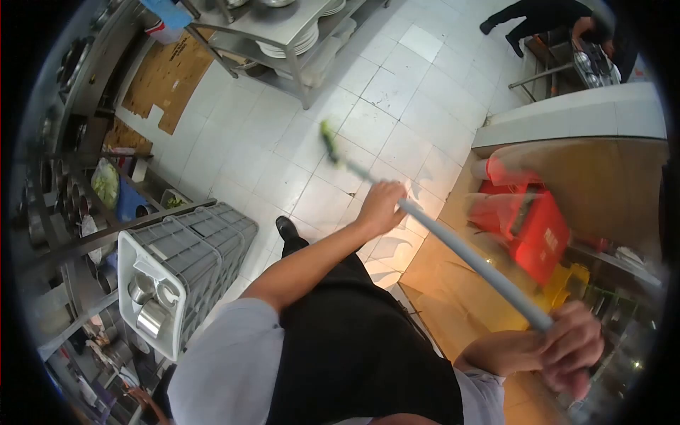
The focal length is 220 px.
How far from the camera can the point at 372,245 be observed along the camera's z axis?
1.523m

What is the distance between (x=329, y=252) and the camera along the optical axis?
437 mm

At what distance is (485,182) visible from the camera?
4.724 feet

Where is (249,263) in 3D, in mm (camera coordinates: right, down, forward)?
(-663, 349, 1417)

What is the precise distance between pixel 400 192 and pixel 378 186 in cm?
5.4

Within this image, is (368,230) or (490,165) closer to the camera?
(368,230)

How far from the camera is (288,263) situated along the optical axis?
41.9 centimetres

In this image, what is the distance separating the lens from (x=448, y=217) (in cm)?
147.0

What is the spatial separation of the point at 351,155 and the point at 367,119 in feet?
0.894

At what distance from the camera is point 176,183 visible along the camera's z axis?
4.344 ft

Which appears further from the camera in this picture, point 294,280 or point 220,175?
point 220,175

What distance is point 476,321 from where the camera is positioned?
0.685 m

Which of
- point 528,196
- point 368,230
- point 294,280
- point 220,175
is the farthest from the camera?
point 220,175

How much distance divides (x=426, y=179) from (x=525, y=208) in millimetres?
734

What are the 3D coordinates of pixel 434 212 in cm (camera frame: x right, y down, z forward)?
(65.9, -1.4, 148.9)

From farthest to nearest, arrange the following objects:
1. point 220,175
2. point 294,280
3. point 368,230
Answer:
point 220,175 → point 368,230 → point 294,280

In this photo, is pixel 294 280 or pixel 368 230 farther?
pixel 368 230

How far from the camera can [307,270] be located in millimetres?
416

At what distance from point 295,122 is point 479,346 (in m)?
1.440

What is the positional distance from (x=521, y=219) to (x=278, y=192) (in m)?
1.587

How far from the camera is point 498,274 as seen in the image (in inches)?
8.50

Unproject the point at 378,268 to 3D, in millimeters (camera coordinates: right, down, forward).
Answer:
(260, 404, 1583)

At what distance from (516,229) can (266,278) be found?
4.494ft
